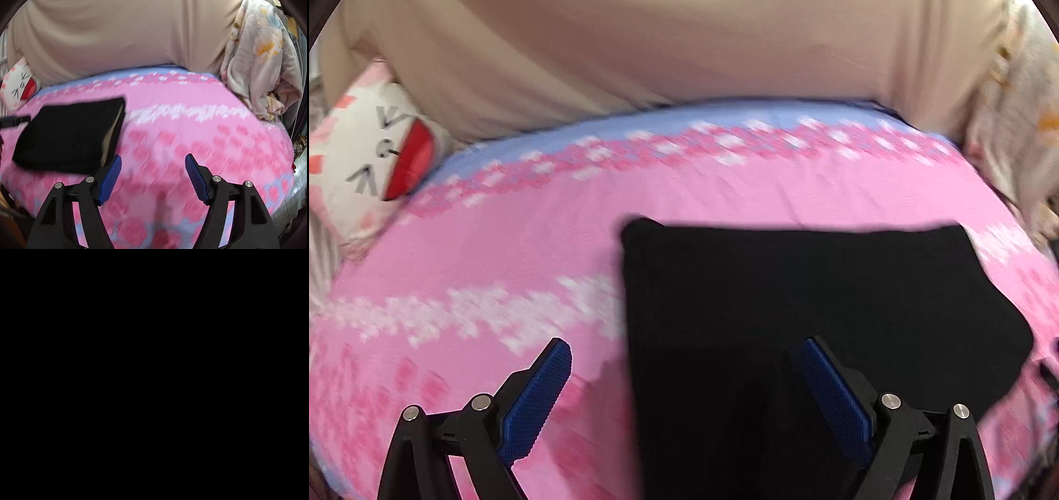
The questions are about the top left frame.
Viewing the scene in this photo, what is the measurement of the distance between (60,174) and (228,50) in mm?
724

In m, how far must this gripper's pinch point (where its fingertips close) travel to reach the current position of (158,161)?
0.056

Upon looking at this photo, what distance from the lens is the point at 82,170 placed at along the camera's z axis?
0.486 feet

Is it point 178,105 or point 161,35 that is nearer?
point 178,105

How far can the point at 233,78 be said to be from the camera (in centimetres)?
39.1

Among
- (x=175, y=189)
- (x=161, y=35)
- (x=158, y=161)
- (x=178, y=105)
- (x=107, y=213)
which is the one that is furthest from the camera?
(x=161, y=35)

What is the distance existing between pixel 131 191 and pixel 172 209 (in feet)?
0.206

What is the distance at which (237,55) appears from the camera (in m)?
0.329

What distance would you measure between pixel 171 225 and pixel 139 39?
2.059 feet

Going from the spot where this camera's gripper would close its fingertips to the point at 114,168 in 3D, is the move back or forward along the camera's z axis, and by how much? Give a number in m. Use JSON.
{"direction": "back", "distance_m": 0.036}

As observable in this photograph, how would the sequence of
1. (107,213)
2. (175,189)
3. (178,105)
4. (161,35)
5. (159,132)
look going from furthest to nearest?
(161,35) > (178,105) > (159,132) > (175,189) > (107,213)

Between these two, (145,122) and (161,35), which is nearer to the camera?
(145,122)

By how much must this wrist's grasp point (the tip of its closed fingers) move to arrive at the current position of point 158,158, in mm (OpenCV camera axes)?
(8, 16, 56)

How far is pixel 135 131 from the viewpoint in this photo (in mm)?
232

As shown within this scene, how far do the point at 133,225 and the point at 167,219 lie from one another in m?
0.044

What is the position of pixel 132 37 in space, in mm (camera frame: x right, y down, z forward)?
(-95, -405, 419)

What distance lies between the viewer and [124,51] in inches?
18.58

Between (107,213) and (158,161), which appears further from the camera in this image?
(158,161)

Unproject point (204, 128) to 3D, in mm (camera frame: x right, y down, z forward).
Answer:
(111, 4, 241)

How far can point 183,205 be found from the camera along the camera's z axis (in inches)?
5.11

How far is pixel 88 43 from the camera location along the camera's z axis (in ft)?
1.235

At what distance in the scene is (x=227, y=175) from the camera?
0.152 metres

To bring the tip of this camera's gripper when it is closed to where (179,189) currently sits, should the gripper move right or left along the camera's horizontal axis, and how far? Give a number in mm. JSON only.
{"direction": "right", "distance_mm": 36}

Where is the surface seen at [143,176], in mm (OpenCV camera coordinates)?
(-14, 75, 163)

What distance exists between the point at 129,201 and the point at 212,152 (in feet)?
0.526

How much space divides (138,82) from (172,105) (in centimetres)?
20.2

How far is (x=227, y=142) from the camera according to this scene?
207mm
